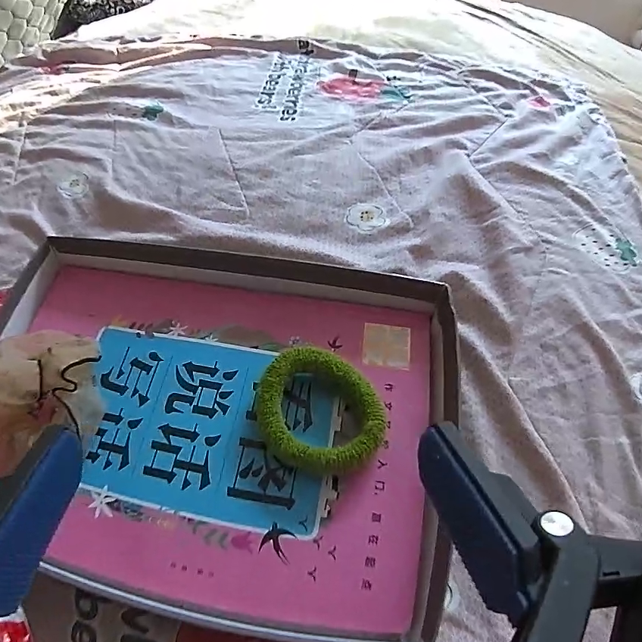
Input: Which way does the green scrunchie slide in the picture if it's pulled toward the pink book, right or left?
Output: left
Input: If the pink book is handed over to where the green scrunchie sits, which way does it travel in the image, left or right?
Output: right
